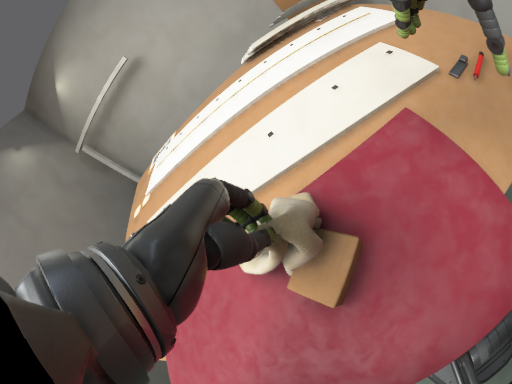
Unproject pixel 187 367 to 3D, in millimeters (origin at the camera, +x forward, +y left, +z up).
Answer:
(325, 175, -449)

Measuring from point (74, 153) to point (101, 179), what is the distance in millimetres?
508

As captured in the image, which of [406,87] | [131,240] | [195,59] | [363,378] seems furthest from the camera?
[195,59]

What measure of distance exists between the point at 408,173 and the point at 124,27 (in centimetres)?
222.0

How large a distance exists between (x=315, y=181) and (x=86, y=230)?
199.5 centimetres

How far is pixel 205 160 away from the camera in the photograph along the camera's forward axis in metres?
0.726

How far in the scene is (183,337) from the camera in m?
0.382

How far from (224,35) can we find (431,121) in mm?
1876

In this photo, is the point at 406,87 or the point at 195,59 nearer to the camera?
the point at 406,87

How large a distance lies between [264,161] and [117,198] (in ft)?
6.978

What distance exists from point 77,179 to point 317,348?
2.401m

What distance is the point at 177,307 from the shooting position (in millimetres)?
64

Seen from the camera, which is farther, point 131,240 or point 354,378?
point 354,378

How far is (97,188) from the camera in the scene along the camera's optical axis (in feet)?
5.403

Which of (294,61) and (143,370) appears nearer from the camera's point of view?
(143,370)

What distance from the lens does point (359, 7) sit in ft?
1.837

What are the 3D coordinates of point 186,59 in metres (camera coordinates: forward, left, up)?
(1.460, 0.666, 1.270)

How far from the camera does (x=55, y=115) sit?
1.225 meters

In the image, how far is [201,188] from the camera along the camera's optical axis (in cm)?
12.1

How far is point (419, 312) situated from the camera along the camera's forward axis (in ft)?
0.498

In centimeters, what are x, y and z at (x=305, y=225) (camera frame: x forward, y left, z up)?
(19.7, -5.2, -3.5)

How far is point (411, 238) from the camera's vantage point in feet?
0.675

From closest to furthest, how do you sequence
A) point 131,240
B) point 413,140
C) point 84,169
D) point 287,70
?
point 131,240 → point 413,140 → point 287,70 → point 84,169
